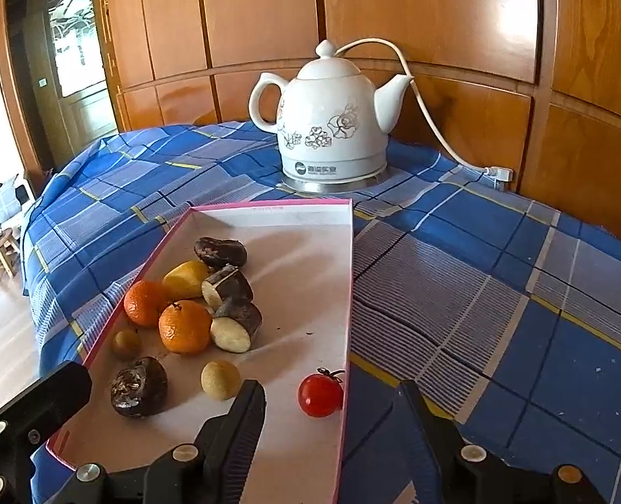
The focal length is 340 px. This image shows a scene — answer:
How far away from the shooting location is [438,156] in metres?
0.52

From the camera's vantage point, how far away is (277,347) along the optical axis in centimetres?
23.7

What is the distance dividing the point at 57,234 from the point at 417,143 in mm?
635

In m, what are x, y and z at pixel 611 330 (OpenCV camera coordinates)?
(0.279, 0.061, 0.218)

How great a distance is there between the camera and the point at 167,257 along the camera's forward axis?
1.068 feet

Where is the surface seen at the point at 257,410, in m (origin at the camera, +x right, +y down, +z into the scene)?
(-0.017, 0.049, 0.098)

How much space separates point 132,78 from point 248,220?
1193mm

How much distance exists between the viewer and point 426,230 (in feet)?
1.14

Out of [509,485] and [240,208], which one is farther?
[240,208]

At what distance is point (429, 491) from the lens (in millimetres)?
62

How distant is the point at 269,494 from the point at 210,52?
92.4cm

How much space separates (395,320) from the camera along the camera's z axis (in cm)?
25.0

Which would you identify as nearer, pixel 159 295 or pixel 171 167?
pixel 159 295

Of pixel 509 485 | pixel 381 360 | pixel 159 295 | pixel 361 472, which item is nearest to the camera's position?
pixel 509 485

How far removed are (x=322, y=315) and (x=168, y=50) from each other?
1024 millimetres

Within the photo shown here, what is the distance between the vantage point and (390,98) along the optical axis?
1.276 feet

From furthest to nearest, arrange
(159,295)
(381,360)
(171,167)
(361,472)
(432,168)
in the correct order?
1. (171,167)
2. (432,168)
3. (159,295)
4. (381,360)
5. (361,472)

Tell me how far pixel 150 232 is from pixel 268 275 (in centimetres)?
17.7

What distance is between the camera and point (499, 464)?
0.06 meters

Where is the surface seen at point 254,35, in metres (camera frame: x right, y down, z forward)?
(-0.129, -0.486, 0.638)

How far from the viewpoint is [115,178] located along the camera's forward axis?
0.65 metres

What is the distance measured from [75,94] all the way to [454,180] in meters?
4.50

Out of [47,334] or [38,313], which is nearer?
[47,334]
